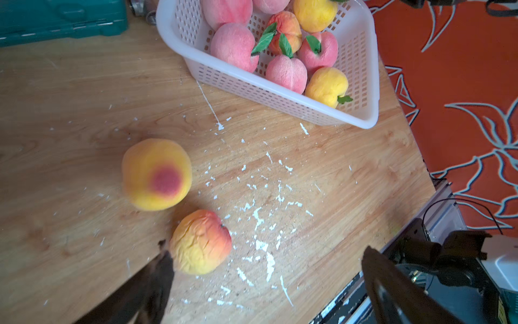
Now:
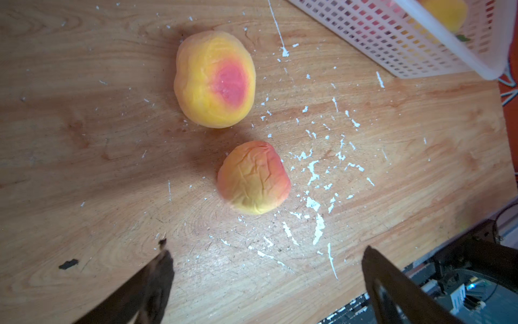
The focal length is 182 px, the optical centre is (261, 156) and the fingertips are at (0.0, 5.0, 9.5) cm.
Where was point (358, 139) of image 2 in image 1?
[293, 180]
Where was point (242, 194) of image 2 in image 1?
[187, 262]
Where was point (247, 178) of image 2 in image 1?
[189, 249]
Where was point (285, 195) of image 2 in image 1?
[226, 251]
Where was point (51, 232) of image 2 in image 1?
out of view
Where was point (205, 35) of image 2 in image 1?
[141, 149]
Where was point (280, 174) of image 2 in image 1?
[217, 237]
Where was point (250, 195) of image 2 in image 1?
[193, 262]
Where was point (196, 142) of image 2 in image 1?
[150, 219]
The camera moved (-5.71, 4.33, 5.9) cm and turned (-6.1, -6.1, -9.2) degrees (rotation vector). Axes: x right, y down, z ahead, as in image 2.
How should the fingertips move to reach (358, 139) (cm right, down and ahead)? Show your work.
In image 1: (293, 180)
Lens distortion: small
Corrected for the turn = (293, 180) rotated by (6.1, 6.1, 9.2) degrees = (310, 167)
Shift in x = 310 - 358 = -48 px
Pixels from centre = 310 - 261 = 49 px
Depth = (focal length * move right - pixels from centre * move ahead) / shift = (182 * (-5.71) - 49 * 5.9) / (-48) = (-1039.22 - 289.1) / (-48) = -1328.32 / (-48) = 27.7 cm
Right of the camera = (x - centre x) * depth / focal length = (358 - 261) * 27.7 / 182 = 14.8 cm
Down from the camera = (y - centre y) * depth / focal length = (139 - 156) * 27.7 / 182 = -2.6 cm
Offset = (right, down, depth) - fingertips = (14.8, -2.6, 27.7) - (0.0, 5.0, 9.5) = (14.8, -7.6, 18.2) cm
Would closing now pinch that exact spot? no
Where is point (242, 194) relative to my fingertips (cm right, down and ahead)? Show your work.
In image 1: (187, 262)
Lens distortion: small
Corrected for the turn = (187, 262) rotated by (6.1, 6.1, 9.2) degrees = (199, 224)
Shift in x = 199 - 242 = -43 px
Pixels from centre = 199 - 261 = -62 px
Depth = (focal length * move right - pixels from centre * move ahead) / shift = (182 * (-5.71) - (-62) * 5.9) / (-43) = (-1039.22 - (-365.8)) / (-43) = -673.42 / (-43) = 15.7 cm
Right of the camera ≈ -1.7 cm
Down from the camera ≈ 3.0 cm
Offset = (right, down, depth) - fingertips = (-1.7, 3.0, 15.7) - (0.0, 5.0, 9.5) = (-1.7, -2.0, 6.2) cm
Would closing now pinch that exact spot? no
